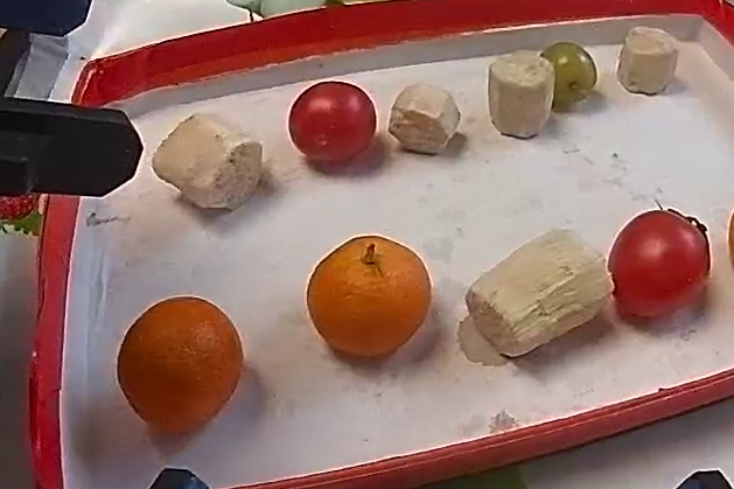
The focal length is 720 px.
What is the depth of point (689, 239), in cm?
21.2
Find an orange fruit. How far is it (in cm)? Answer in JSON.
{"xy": [370, 292], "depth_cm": 19.5}
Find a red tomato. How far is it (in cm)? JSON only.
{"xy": [662, 250], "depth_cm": 21.0}
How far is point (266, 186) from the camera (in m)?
0.26
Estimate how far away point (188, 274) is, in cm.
23.2
